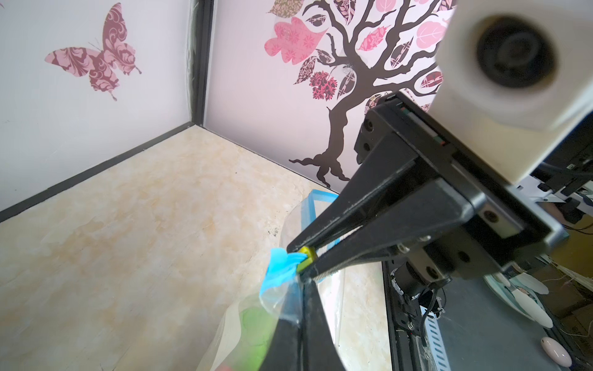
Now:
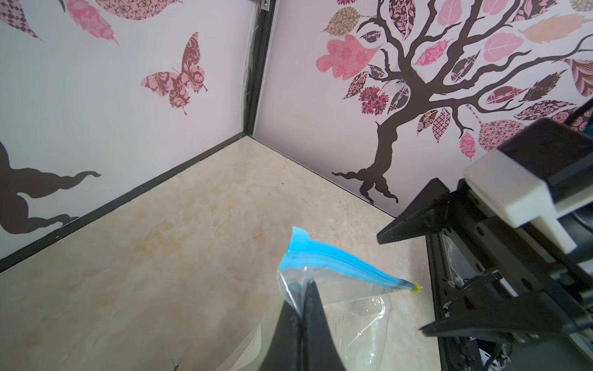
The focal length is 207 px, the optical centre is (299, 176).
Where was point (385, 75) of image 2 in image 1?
[333, 60]
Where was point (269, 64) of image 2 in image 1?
[215, 46]
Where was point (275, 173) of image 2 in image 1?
[227, 163]
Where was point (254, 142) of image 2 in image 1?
[204, 132]
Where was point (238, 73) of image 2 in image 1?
[179, 55]
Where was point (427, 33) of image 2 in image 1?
[367, 19]
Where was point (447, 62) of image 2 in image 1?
[386, 48]
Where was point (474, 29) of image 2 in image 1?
[407, 17]
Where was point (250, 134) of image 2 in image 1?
[200, 123]
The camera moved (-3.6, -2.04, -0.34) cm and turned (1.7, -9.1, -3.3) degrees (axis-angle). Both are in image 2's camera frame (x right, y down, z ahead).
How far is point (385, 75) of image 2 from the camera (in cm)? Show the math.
Same point in image 1: (333, 60)
Lens distortion: small, but non-square pixels can throw off triangulation
Depth by eye: about 58.7 cm
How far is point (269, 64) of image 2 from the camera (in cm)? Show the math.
Same point in image 1: (215, 46)
Lens distortion: small, but non-square pixels can throw off triangulation
Depth by eye: about 70.7 cm
